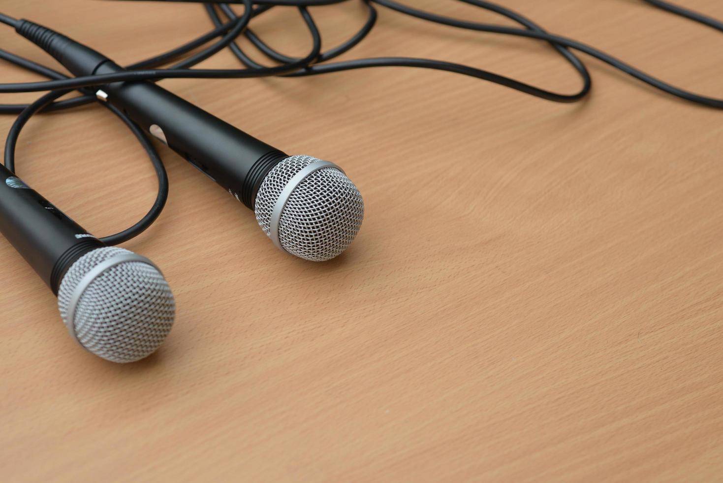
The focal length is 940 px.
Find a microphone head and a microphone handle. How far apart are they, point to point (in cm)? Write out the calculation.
Microphone head: at (115, 305), depth ~ 41.4 cm
Microphone handle: at (171, 120), depth ~ 50.5 cm
Gap across the image ~ 9.4 cm
Depth gap = 50.5 - 41.4 = 9.1 cm
Distance = sqrt(gap across the image**2 + depth gap**2) = sqrt(9.4**2 + 9.1**2) = 13.1 cm
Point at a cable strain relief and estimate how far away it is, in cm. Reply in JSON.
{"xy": [62, 48], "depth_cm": 55.2}
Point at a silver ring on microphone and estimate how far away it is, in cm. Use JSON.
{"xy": [91, 279], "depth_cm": 41.4}
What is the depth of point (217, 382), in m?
0.442
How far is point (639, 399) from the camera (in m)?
0.446
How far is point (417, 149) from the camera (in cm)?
55.9
